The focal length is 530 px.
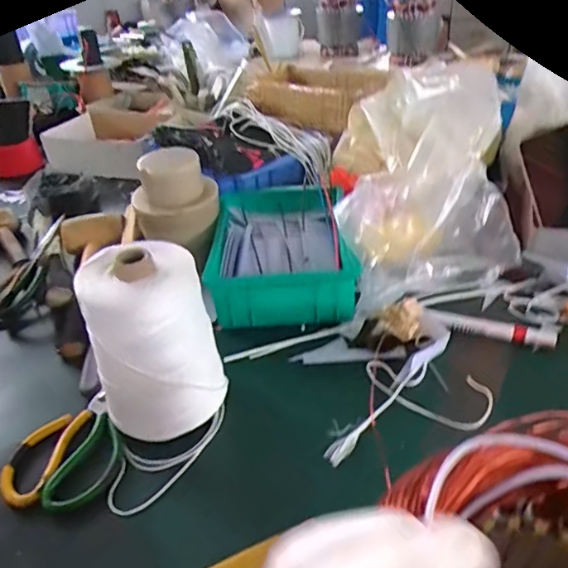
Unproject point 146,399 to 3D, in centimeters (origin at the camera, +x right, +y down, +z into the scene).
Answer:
(-12.2, 10.3, 46.7)

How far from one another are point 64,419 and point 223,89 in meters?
0.867

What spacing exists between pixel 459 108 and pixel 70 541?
0.682 m

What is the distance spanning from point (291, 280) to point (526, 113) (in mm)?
440

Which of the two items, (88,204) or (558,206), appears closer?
(558,206)

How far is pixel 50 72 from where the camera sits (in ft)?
5.683

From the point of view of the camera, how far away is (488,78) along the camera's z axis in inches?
28.33

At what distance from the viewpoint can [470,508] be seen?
0.234 m

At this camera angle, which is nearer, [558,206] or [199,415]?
[199,415]

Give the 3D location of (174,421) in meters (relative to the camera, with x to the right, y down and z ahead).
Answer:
(-0.102, 0.128, 0.489)

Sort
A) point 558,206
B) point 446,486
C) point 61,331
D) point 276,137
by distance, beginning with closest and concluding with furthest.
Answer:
point 446,486
point 61,331
point 558,206
point 276,137

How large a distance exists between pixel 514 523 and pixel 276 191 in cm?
64.5

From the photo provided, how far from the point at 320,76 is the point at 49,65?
3.366 feet

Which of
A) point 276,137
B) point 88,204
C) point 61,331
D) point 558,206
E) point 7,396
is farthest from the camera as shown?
point 88,204

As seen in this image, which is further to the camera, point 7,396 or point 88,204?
point 88,204

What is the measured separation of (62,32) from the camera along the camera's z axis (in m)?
1.625

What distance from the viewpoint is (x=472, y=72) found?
713mm

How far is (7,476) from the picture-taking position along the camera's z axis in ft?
1.503

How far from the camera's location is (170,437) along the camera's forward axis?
49.5 centimetres

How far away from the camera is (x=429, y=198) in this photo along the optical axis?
71.3cm

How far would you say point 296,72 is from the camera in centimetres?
111.3

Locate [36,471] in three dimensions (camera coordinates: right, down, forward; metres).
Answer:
(-0.221, 0.168, 0.470)

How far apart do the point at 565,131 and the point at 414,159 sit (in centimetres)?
18.9
